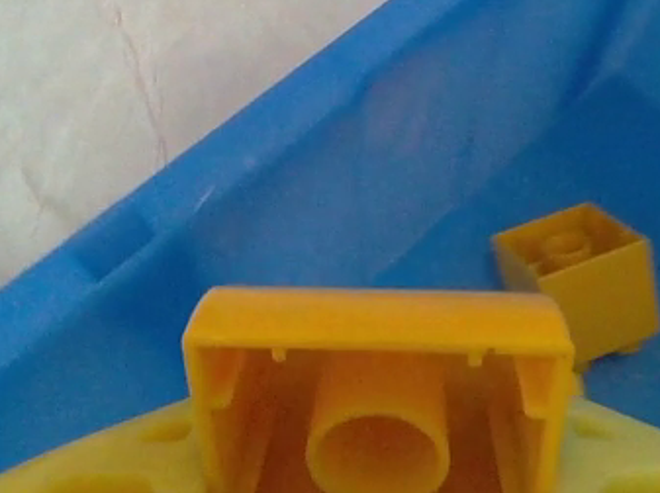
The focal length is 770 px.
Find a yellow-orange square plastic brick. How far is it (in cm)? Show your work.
Pixel: (378, 429)
Opposite edges: (202, 450), (557, 450)
Size in the image = 557 − 202 = 355 px
Physical size ≈ 3.0 cm
Depth = focal length × physical size / size in the image = 770 × 3.0 / 355 = 6.5 cm
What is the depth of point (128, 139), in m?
0.252
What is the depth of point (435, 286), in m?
0.229
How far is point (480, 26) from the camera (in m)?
0.155
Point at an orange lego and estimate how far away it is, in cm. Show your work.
Pixel: (578, 257)
Opposite edges: (559, 212), (606, 353)
Size in the image = √((606 − 559)² + (353 − 212)²) = 149 px
Physical size ≈ 4.2 cm
Depth = focal length × physical size / size in the image = 770 × 4.2 / 149 = 21.7 cm
